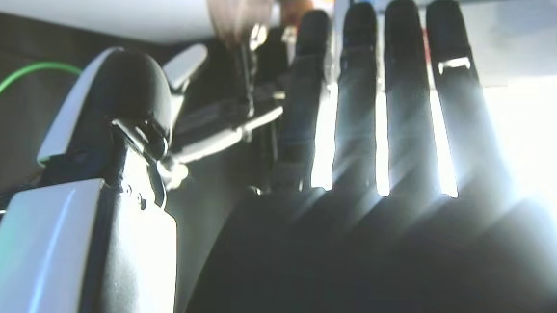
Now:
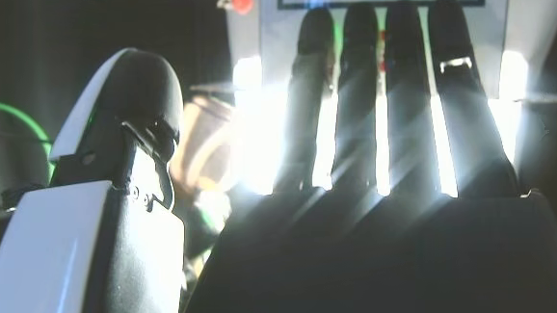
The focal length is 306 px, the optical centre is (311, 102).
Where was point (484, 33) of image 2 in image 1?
[541, 19]
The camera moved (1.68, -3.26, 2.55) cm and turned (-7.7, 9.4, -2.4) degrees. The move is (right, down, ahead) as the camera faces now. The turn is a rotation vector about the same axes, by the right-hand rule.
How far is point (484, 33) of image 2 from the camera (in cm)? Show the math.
In image 1: (541, 19)
Lens distortion: too large to triangulate
Estimated depth ≈ 16.9 cm
